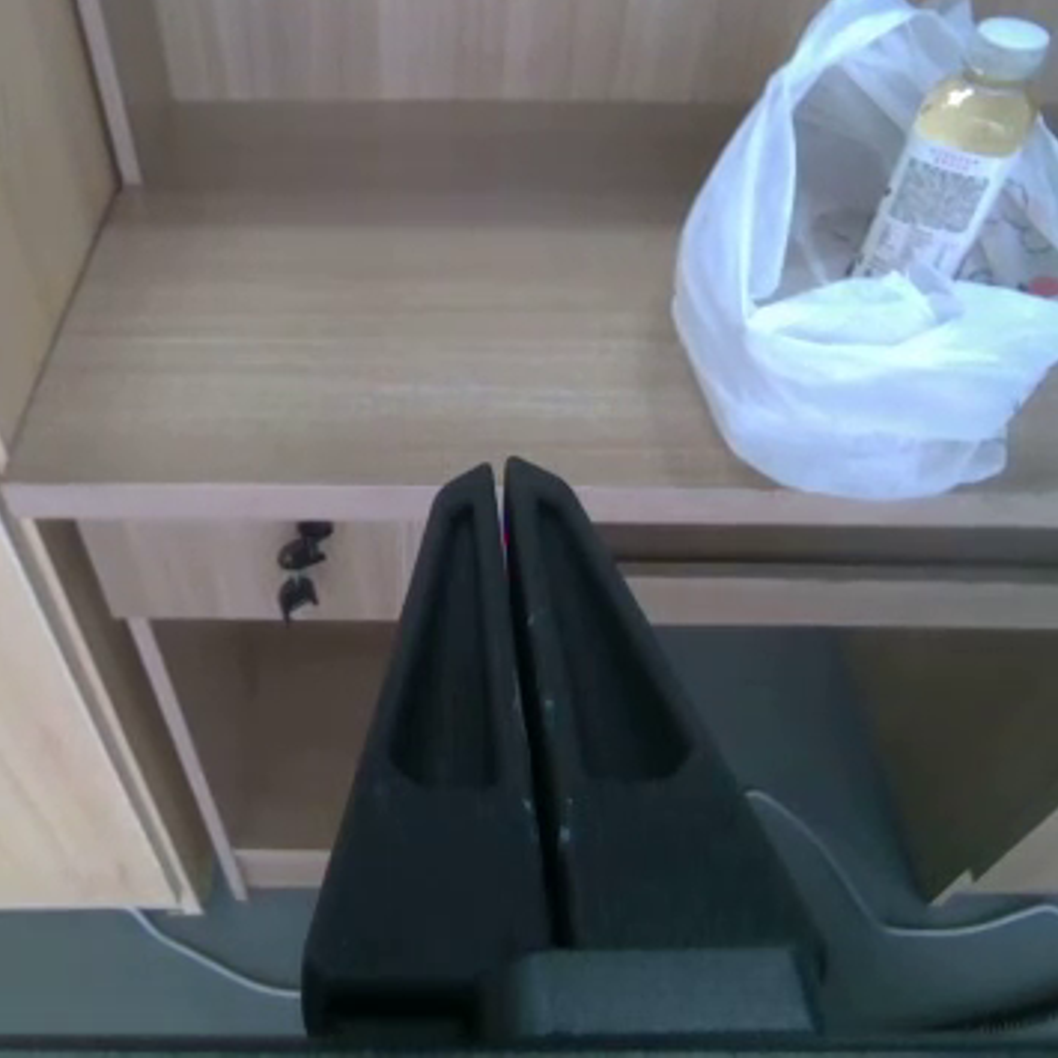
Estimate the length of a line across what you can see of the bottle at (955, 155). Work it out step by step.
Actual span ~ 5.5 cm
Edges: (914, 134), (1007, 181)
Apparent span = sqrt((1007 - 914)**2 + (181 - 134)**2) = 104 px
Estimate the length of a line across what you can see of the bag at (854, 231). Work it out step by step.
Actual span ~ 23.0 cm
Edges: (761, 95), (1006, 455)
Apparent span = sqrt((1006 - 761)**2 + (455 - 95)**2) = 435 px
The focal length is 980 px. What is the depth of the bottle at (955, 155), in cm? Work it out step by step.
Distance from the camera = focal length * actual span / apparent span = 980 * 5.5 / 104 = 51.8 cm
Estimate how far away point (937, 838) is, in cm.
94.7
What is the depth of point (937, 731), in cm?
94.3
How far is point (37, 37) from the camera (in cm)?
53.5
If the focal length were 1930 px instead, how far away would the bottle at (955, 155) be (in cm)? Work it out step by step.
Distance from the camera = focal length * actual span / apparent span = 1930 * 5.5 / 104 = 102.1 cm
